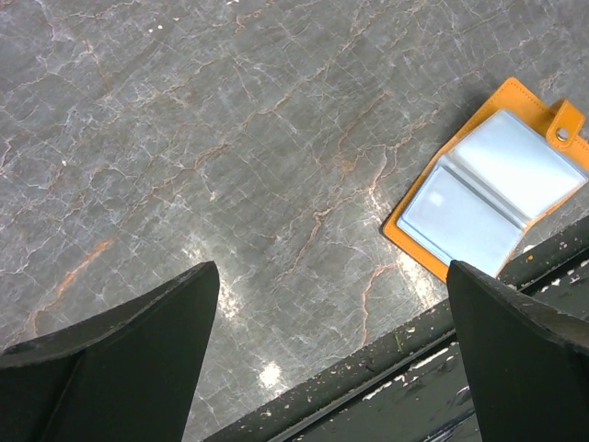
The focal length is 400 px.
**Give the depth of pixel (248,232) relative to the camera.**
0.310 m.

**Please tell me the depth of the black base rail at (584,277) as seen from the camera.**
0.322 m.

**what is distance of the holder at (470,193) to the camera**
0.307 m.

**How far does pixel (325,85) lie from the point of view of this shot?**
0.313 m.

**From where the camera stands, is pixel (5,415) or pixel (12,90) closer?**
Pixel (5,415).

